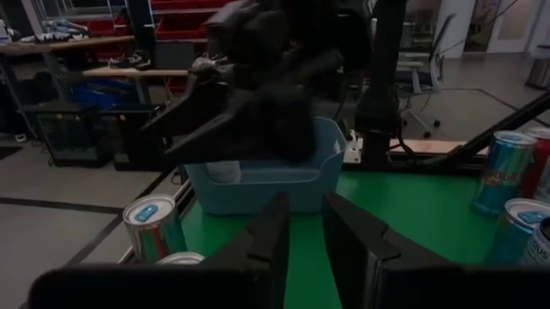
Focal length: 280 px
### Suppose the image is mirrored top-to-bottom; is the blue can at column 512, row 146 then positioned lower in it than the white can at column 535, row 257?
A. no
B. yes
B.

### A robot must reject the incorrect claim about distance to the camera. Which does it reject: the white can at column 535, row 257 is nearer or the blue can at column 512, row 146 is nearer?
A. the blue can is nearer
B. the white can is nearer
A.

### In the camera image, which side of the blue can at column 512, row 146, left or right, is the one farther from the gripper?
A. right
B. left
A.

